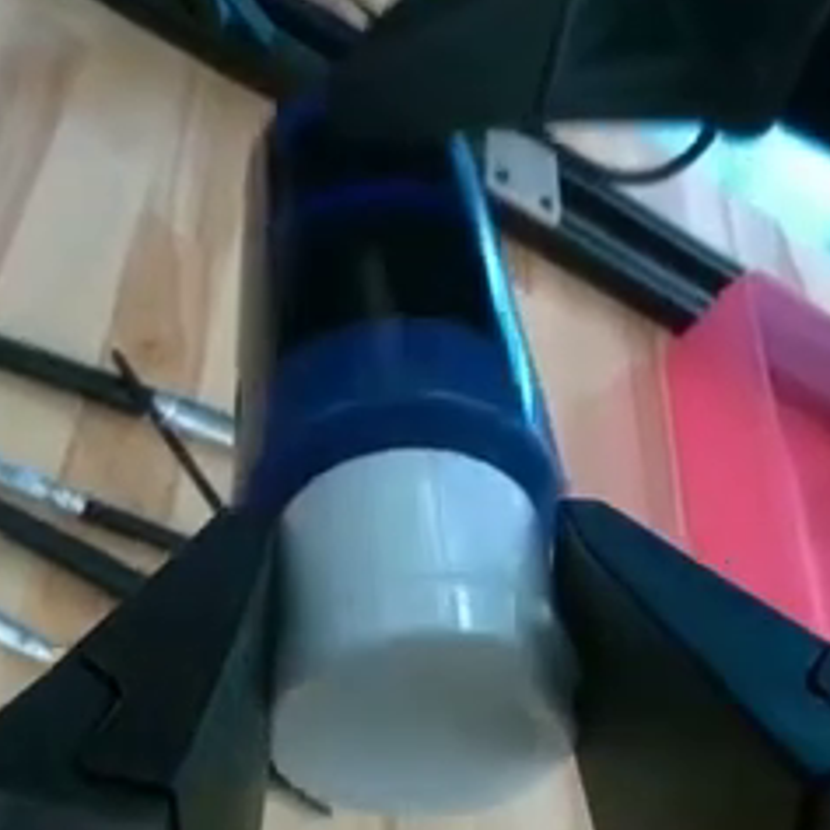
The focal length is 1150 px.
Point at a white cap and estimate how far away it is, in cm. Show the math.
Location: (422, 709)
Endpoints: (417, 809), (433, 448)
Apparent span = sqrt((433 - 417)^2 + (809 - 448)^2) = 361 px
Real span: about 3.1 cm
Depth = focal length * real span / apparent span = 1150 * 3.1 / 361 = 9.9 cm
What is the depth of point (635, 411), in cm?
60.7
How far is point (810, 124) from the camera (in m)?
0.179
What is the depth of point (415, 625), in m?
0.087
